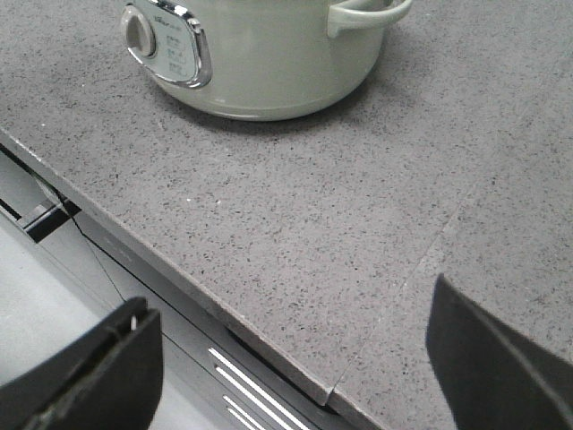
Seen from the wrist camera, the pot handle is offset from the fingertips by 38 mm right.
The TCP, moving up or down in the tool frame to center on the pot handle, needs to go 86 mm up.
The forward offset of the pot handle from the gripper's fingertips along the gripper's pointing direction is 242 mm.
